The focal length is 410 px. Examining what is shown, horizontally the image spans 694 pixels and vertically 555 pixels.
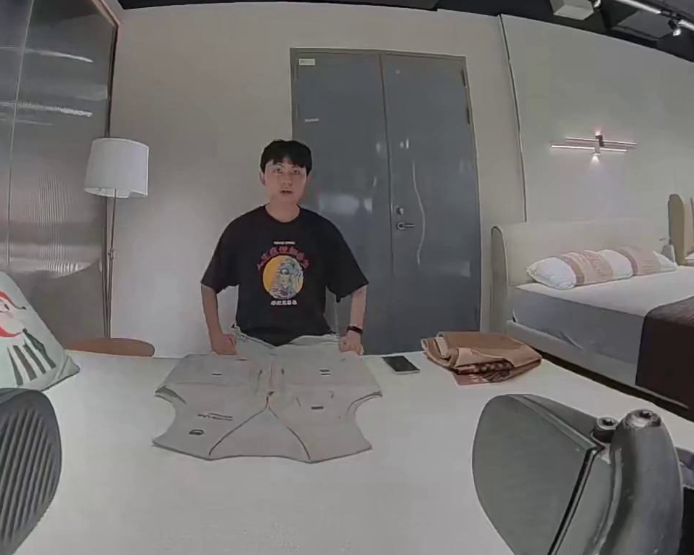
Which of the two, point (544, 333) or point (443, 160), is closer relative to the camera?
point (544, 333)

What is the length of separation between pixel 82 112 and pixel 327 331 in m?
2.071

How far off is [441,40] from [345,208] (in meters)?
1.643

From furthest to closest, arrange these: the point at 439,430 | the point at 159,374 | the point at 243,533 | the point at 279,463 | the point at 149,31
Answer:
the point at 149,31 > the point at 159,374 > the point at 439,430 > the point at 279,463 > the point at 243,533

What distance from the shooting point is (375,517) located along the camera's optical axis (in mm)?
560

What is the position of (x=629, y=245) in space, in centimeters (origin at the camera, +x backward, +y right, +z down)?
(-318.1, 252.2, -16.3)

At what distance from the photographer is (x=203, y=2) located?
2585mm

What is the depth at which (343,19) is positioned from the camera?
2.807 meters

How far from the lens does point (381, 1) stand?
2797 millimetres

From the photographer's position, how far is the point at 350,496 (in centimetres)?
61.4

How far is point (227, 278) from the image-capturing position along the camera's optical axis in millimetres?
1638

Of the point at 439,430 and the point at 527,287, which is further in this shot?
the point at 527,287

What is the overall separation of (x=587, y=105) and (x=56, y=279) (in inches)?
174.40

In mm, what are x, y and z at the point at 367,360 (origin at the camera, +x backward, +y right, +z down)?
(-1334, 71, 268)

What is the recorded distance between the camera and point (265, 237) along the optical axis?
5.247ft

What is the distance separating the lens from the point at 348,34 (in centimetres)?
282.7

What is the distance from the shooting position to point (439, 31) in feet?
9.741

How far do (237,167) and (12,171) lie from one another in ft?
5.212

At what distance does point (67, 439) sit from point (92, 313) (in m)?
1.987

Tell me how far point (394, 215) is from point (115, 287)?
6.933ft

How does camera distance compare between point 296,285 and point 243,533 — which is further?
point 296,285

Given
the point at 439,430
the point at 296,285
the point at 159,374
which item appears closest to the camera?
the point at 439,430

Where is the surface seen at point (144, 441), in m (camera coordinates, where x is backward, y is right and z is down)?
(-0.722, -0.381, 0.344)
